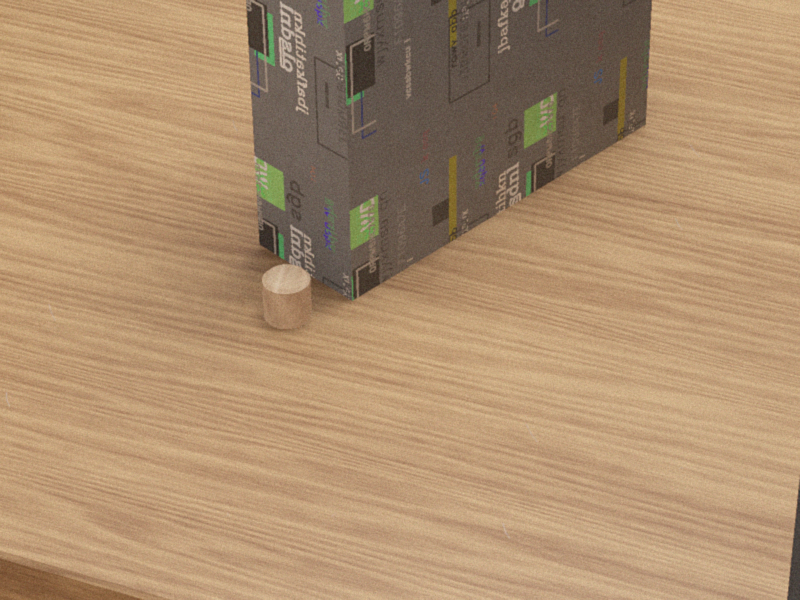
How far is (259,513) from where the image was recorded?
1049mm

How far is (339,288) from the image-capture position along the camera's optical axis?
45.72 inches

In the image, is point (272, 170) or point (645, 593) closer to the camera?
point (645, 593)

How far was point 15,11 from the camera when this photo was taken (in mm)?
1359

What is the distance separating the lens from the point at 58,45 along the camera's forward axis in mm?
1332

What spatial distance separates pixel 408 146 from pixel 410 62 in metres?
0.04

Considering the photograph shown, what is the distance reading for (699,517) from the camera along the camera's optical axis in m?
1.04

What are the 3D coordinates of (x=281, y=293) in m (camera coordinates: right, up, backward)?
(-0.051, 0.003, -1.130)

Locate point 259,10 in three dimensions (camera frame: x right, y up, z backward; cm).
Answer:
(-5.9, 12.1, -111.2)

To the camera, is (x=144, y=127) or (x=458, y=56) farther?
(x=144, y=127)

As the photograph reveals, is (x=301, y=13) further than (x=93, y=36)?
No

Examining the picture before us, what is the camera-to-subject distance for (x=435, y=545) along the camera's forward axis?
1033 millimetres

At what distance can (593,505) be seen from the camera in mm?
1051

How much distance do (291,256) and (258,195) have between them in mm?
31

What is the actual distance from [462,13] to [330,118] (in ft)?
0.24

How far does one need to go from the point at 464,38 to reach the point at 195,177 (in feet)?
0.56

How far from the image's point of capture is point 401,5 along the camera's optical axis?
43.10 inches

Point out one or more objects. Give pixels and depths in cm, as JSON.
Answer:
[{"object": "cylinder", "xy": [287, 296], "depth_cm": 113.1}]
